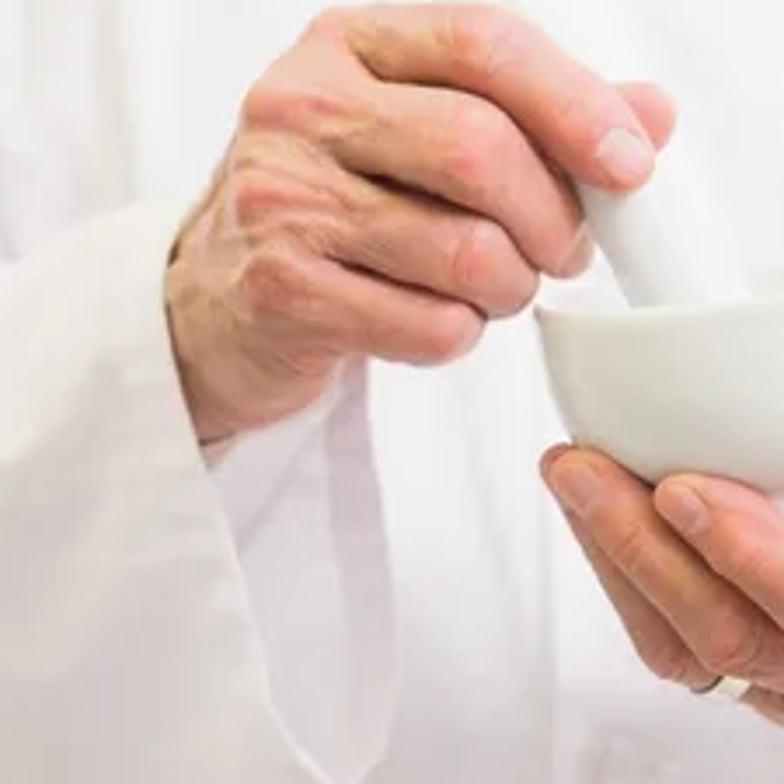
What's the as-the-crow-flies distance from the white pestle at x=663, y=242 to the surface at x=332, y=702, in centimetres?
21.7 cm

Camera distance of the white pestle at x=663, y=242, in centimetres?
88.0 cm

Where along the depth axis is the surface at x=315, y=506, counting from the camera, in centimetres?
101.5 cm

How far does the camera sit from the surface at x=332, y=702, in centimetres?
102.9 cm

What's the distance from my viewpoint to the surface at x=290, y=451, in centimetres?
101.0 cm

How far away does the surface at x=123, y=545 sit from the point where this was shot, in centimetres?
97.7 cm

